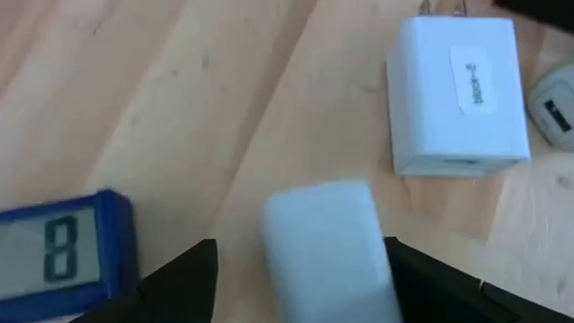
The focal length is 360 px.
If the photo were rotated 180 degrees, which side would the white charger at (455, 92) end up on, right or left? Format: JSON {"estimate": "left"}
Leave the rightmost of the two items and take the other. Which one gets taken, the blue timer at (22, 266) or the white charger at (455, 92)? Format: JSON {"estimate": "the blue timer"}
Once the picture is rotated 180 degrees, which would have the larger top-origin y pixel value, the blue timer at (22, 266) or the white charger at (455, 92)? Format: JSON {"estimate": "the white charger"}
